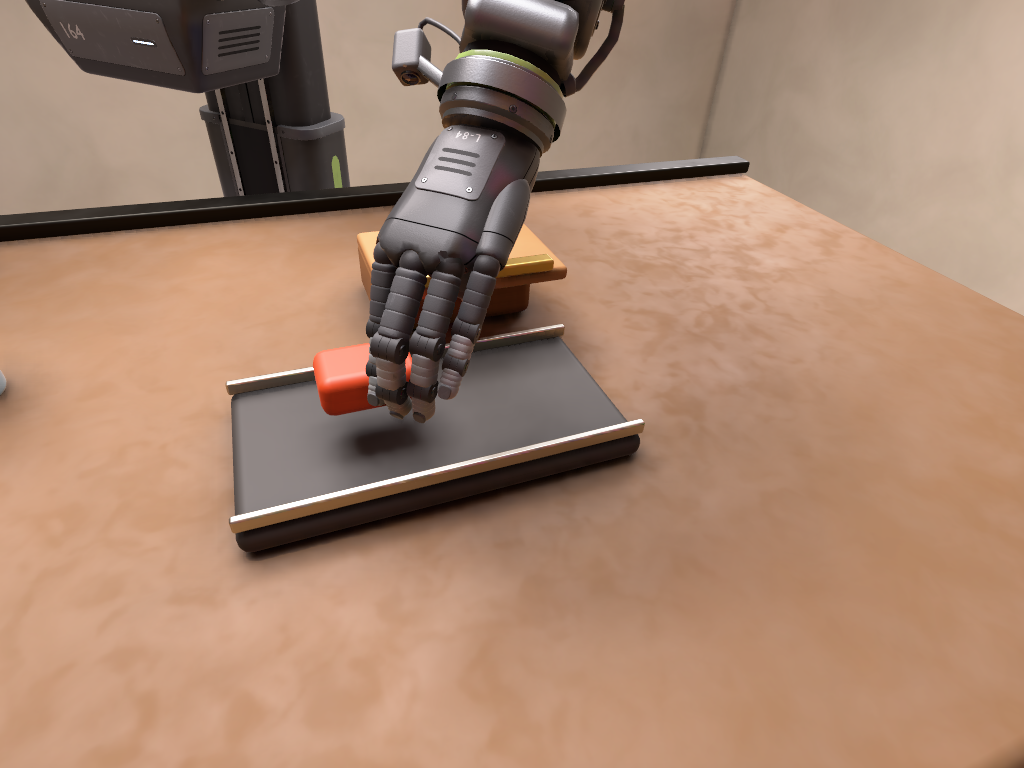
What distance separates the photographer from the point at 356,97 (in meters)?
2.546

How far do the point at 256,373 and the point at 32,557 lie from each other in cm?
18.5

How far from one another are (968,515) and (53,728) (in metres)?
0.516

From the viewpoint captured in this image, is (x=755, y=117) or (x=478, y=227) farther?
(x=755, y=117)

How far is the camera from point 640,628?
0.311 metres

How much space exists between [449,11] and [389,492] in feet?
8.822

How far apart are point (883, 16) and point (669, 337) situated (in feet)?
8.332

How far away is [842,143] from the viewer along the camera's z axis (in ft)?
8.275

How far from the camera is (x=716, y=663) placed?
0.977ft

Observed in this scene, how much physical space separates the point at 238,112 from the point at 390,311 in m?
0.833

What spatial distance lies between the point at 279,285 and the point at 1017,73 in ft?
8.021

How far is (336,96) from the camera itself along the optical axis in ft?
8.253

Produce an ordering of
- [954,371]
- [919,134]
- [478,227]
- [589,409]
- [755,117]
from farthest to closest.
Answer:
[755,117] → [919,134] → [954,371] → [589,409] → [478,227]

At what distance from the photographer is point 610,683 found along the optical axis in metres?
0.287

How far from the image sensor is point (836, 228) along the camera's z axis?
0.762 m

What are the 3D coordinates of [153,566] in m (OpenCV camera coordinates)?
(-0.197, 0.100, 0.326)

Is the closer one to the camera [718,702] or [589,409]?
[718,702]

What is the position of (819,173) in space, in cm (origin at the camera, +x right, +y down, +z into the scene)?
(137.5, -94.1, 265.5)

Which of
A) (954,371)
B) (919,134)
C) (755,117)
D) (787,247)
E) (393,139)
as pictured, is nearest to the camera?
(954,371)

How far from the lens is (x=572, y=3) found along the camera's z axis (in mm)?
281

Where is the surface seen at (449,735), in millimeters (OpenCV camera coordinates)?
(-28, 157, 265)

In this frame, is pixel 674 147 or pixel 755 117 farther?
pixel 674 147

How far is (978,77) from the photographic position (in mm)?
2007
